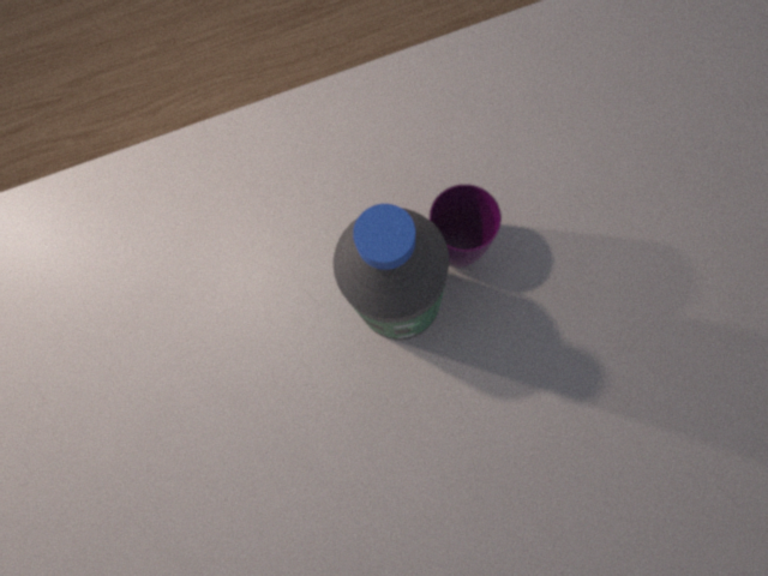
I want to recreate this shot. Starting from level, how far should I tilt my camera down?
76°

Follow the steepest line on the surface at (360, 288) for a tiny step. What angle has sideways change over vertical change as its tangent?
33°

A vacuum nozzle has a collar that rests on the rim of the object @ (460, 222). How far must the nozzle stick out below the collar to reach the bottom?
6.1 centimetres

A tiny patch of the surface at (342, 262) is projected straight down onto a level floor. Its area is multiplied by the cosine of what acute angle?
57°

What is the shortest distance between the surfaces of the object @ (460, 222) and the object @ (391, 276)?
0.8 centimetres

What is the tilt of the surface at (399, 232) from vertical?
90°

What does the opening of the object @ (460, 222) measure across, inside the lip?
4.9 centimetres

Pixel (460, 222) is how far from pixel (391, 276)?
16.8 centimetres

